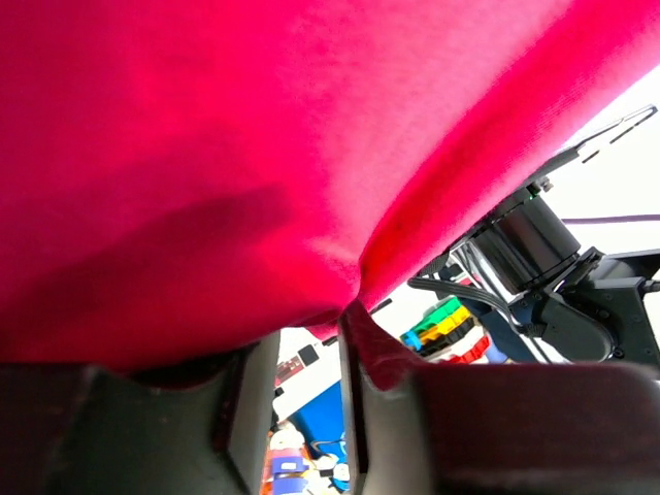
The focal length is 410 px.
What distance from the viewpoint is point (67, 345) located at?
7.3cm

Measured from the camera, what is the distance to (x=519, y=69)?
0.096 metres

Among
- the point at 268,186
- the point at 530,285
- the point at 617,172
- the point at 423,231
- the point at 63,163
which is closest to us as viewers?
the point at 63,163

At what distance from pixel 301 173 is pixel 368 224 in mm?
35

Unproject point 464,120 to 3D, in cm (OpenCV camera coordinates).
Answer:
(3.7, -3.4, 10.4)

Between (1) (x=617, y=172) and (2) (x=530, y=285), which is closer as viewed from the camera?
(2) (x=530, y=285)

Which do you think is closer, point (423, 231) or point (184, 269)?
point (184, 269)

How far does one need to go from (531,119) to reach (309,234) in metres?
0.063

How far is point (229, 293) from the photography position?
0.087 m

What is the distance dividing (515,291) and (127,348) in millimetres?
285

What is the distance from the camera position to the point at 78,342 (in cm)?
7.4

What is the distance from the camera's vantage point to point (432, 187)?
0.115 m

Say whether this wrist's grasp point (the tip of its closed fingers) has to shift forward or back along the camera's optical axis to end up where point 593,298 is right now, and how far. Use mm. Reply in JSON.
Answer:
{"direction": "forward", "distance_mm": 108}

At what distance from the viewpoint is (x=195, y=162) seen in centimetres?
7.2

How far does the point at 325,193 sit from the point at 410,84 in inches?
1.18

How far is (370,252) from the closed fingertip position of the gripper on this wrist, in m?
0.034

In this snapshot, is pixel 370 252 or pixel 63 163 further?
pixel 370 252

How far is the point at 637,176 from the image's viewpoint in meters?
0.484

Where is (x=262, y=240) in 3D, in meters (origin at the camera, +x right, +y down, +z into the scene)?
(-0.013, -0.002, 0.090)

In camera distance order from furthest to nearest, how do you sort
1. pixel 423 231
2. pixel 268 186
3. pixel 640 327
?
1. pixel 640 327
2. pixel 423 231
3. pixel 268 186

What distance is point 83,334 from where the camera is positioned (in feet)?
0.243

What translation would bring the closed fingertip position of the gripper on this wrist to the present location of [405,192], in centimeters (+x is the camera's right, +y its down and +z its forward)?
(2.9, -3.4, -3.3)

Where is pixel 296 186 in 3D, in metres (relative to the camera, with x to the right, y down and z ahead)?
(-0.006, -0.014, 0.088)

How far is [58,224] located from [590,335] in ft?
0.959

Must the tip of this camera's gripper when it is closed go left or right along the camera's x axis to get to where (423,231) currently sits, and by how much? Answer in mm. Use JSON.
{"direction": "right", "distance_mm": 36}

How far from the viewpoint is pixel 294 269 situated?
99 millimetres
